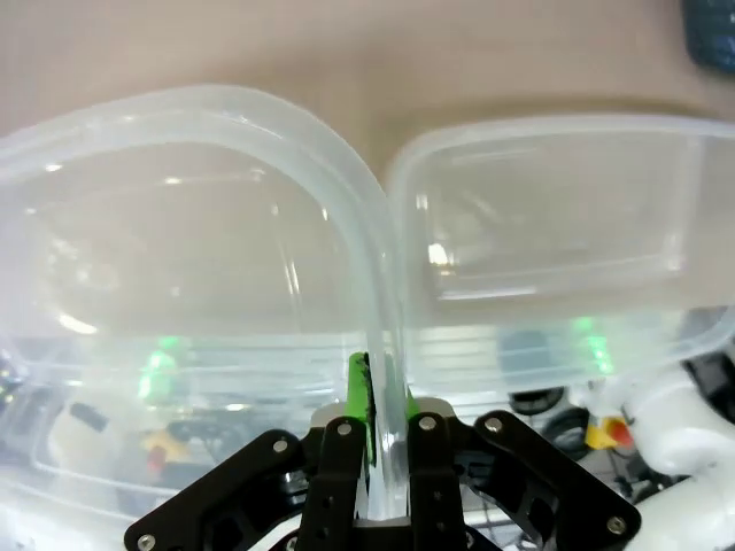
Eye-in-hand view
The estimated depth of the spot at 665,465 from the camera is 38.2 centimeters.
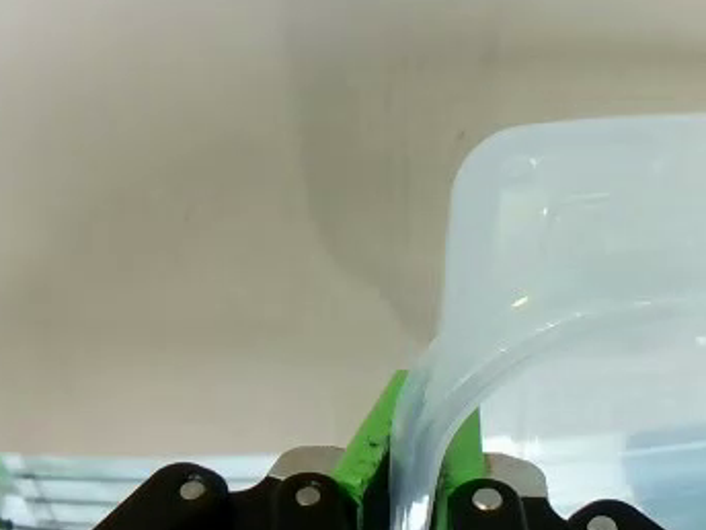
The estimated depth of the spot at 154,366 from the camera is 31.1 centimeters.
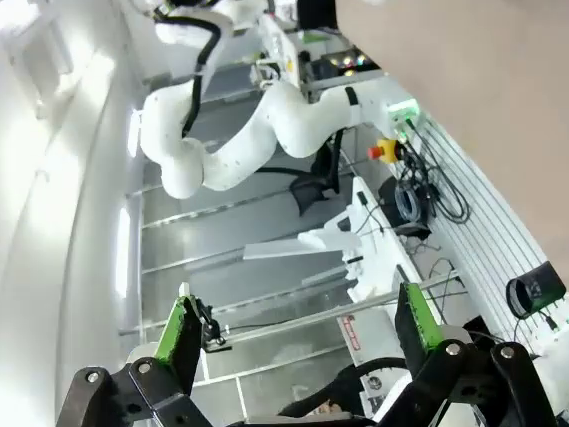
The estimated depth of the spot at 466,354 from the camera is 9.1 centimeters.
